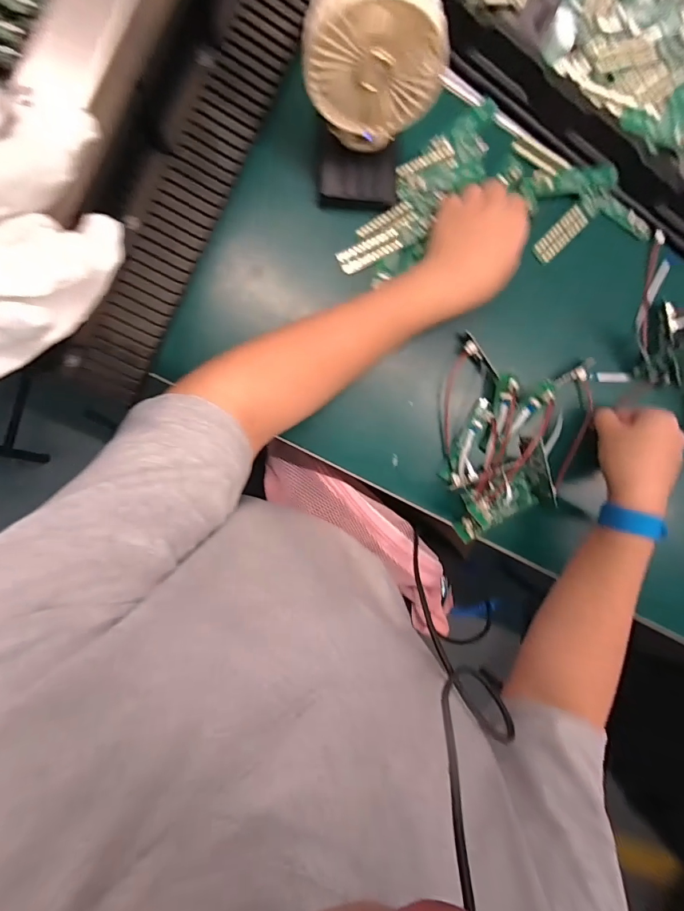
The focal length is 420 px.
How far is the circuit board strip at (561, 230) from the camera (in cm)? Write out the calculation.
Endpoints: (585, 210), (536, 259)
Physical size: about 6.5 cm
Apparent size = sqrt((585 - 536)^2 + (259 - 210)^2) = 69 px
Distance from the camera = focal length * physical size / apparent size = 420 * 6.5 / 69 = 39.6 cm
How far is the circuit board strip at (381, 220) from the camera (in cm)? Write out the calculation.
Endpoints: (359, 237), (412, 205)
Physical size: about 5.5 cm
Apparent size = sqrt((412 - 359)^2 + (237 - 205)^2) = 62 px
Distance from the camera = focal length * physical size / apparent size = 420 * 5.5 / 62 = 37.3 cm
